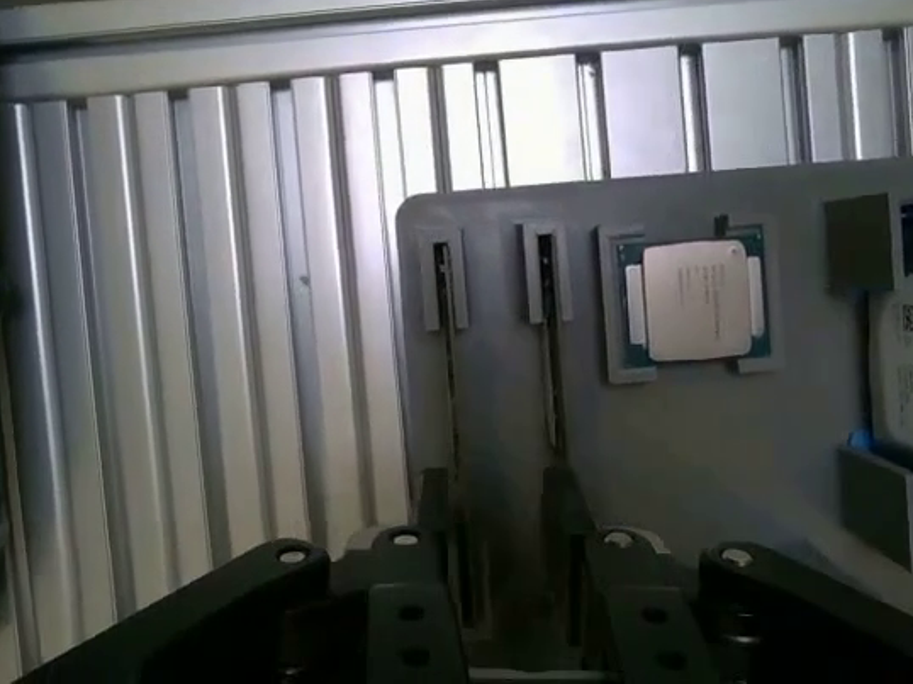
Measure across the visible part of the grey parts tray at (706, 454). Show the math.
Physical span ≈ 17.3 cm
Opposite edges: (408, 427), (862, 399)
Span in the image = sqrt((862 - 408)^2 + (427 - 399)^2) = 455 px
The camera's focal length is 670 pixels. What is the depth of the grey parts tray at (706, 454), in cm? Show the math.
Depth = focal length * physical span / span in the image = 670 * 17.3 / 455 = 25.5 cm
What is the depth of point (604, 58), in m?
0.260
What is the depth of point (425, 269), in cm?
23.4
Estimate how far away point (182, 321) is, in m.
0.266
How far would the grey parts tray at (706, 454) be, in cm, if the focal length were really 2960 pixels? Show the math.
Depth = focal length * physical span / span in the image = 2960 * 17.3 / 455 = 112.5 cm
